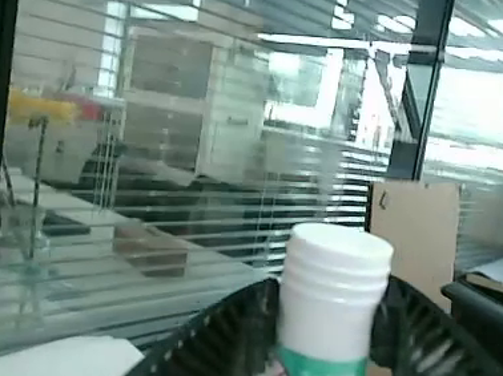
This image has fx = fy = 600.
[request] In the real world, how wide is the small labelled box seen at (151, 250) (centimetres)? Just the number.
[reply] 6.1
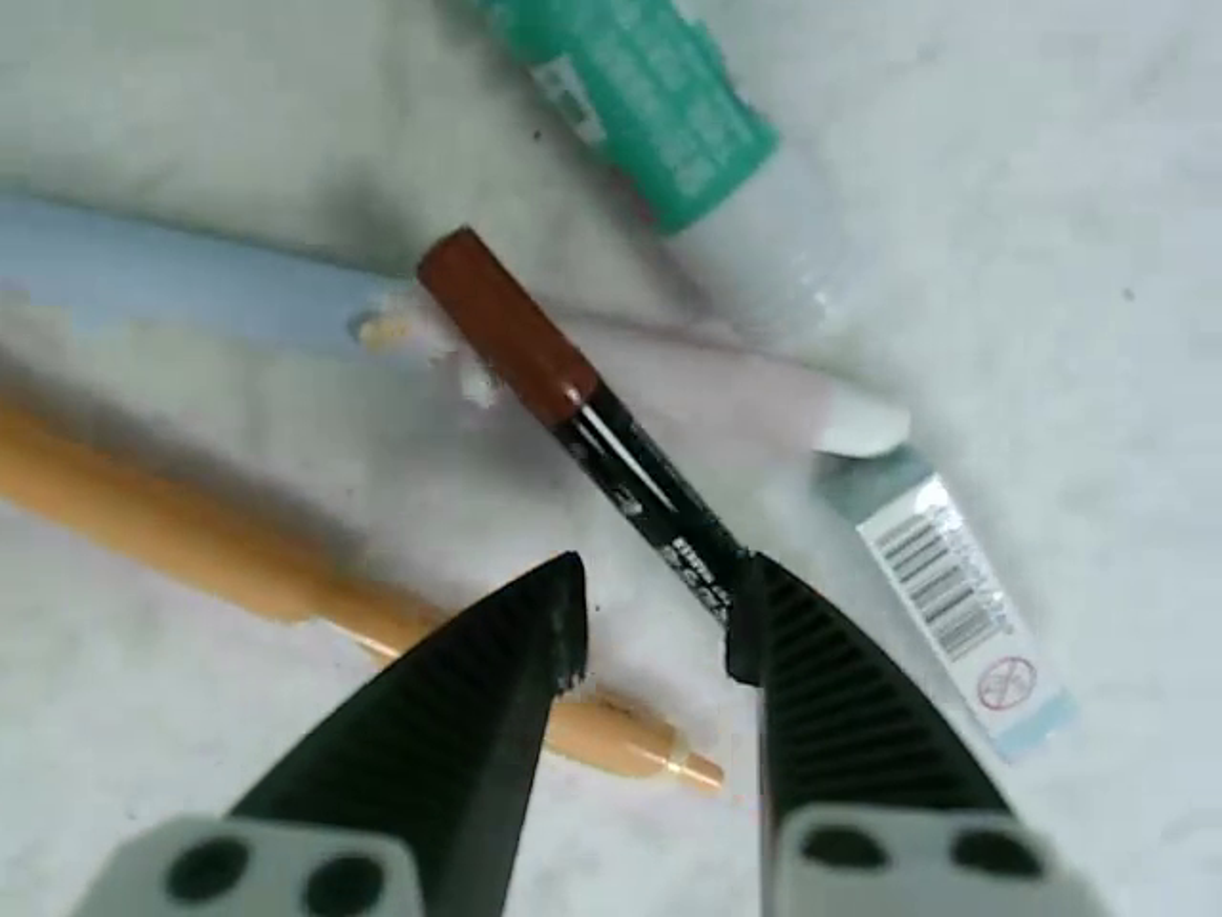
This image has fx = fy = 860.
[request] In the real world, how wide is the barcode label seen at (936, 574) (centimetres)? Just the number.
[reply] 1.4
